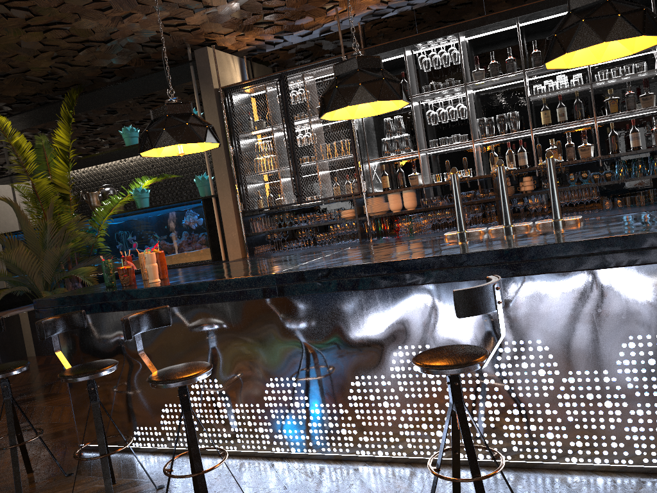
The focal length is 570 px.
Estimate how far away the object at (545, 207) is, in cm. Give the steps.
Opposite edges: (544, 193), (547, 217)
True size ~ 23.4 cm
Apparent size = sqrt((547 - 544)**2 + (217 - 193)**2) = 24 px
Depth = focal length * true size / apparent size = 570 * 23.4 / 24 = 555.8 cm
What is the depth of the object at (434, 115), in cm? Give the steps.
Opposite edges: (432, 104), (435, 124)
True size ~ 22.5 cm
Apparent size = sqrt((435 - 432)**2 + (124 - 104)**2) = 20 px
Depth = focal length * true size / apparent size = 570 * 22.5 / 20 = 641.2 cm
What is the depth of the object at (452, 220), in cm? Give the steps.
Opposite edges: (451, 208), (451, 230)
True size ~ 23.2 cm
Apparent size = 230 - 208 = 22 px
Depth = focal length * true size / apparent size = 570 * 23.2 / 22 = 601.1 cm
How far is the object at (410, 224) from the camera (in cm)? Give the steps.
Opposite edges: (411, 216), (411, 235)
True size ~ 20.9 cm
Apparent size = 235 - 216 = 19 px
Depth = focal length * true size / apparent size = 570 * 20.9 / 19 = 627.0 cm
